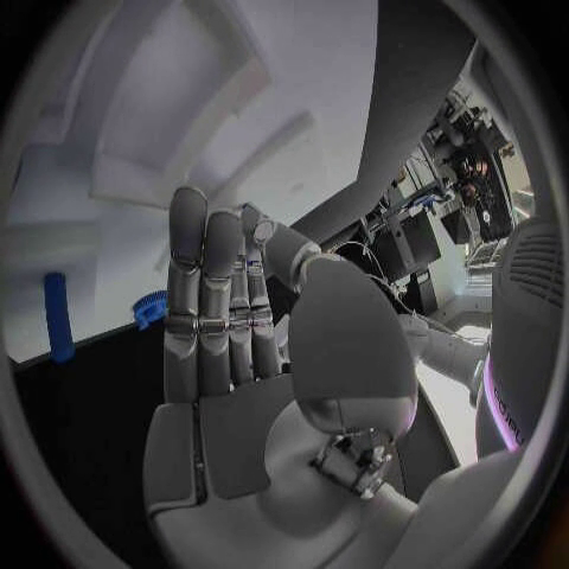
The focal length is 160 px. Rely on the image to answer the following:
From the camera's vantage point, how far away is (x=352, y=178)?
193 mm

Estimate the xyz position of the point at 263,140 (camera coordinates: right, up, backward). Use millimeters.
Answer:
(-9, 69, -81)

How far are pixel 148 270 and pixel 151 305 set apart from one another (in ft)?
0.214

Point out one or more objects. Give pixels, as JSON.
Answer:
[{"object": "small blue peg", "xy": [56, 315]}]

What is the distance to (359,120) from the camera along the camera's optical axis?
9.3 cm

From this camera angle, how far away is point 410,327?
34.2cm

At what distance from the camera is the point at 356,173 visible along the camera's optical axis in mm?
183

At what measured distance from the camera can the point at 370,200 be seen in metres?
0.379

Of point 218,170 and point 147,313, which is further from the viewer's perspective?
point 147,313

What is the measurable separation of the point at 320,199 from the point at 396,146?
0.437ft

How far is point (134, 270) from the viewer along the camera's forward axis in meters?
0.113

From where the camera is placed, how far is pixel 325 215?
0.305m

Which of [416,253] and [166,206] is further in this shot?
[416,253]

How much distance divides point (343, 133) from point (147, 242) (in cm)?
16.9

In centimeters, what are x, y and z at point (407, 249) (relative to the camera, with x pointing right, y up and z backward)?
(87.0, 18.9, -87.6)

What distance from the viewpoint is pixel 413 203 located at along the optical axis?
0.799 metres

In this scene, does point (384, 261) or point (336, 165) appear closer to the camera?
point (336, 165)
